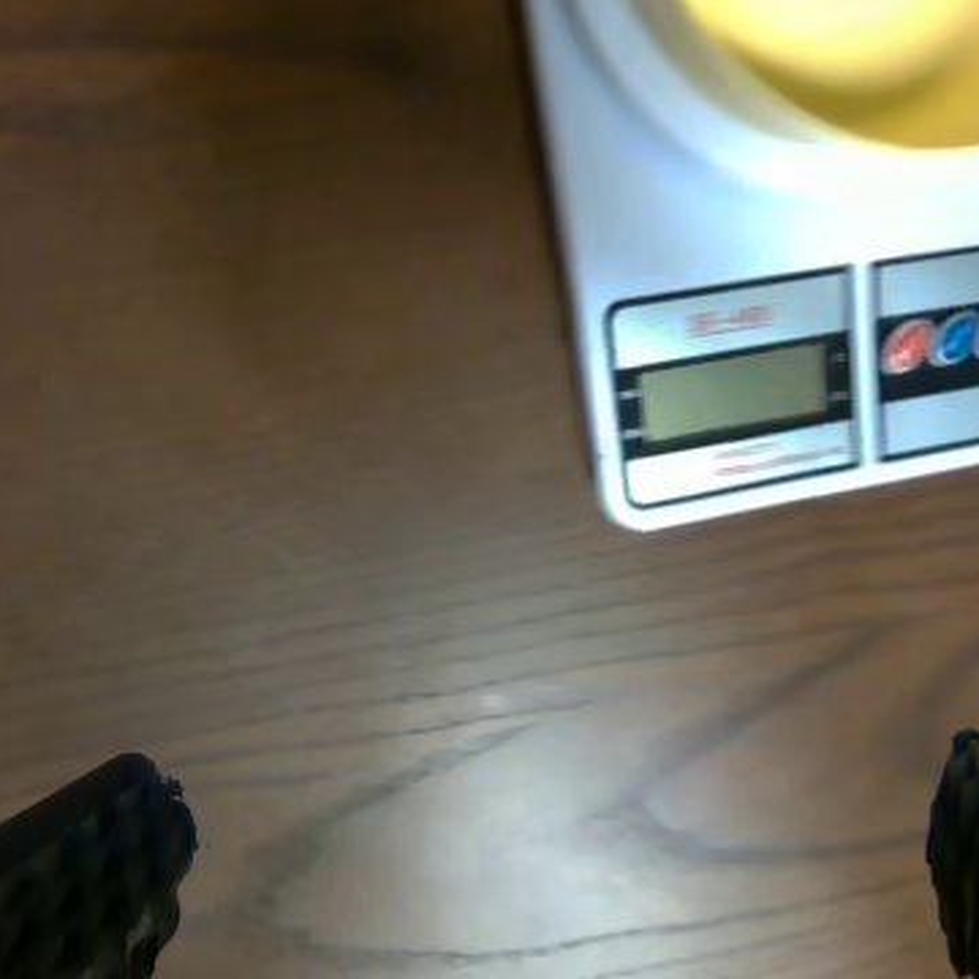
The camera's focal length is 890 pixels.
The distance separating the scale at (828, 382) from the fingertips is 173mm.
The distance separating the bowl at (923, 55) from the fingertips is 198mm.
